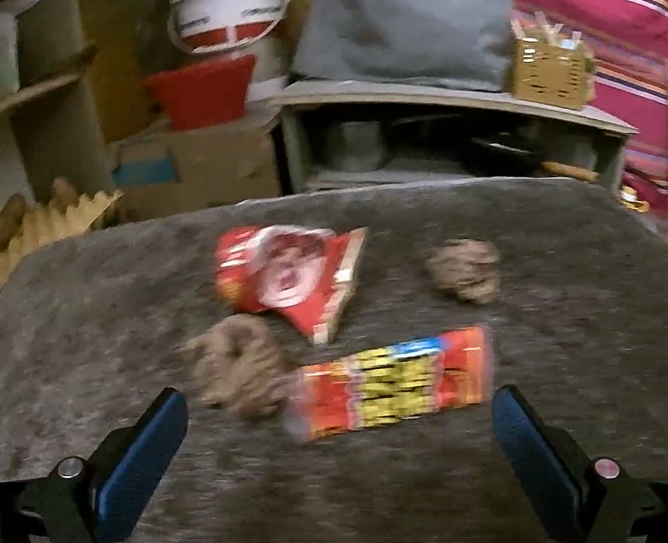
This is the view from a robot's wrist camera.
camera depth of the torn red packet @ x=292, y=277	24.2 cm
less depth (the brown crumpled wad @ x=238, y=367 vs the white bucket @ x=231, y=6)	the brown crumpled wad
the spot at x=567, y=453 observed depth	6.7 cm
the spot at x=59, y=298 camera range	26.7 cm
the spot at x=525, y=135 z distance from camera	79.7 cm
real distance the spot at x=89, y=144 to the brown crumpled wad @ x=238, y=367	65.3 cm
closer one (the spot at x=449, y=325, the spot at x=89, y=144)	the spot at x=449, y=325
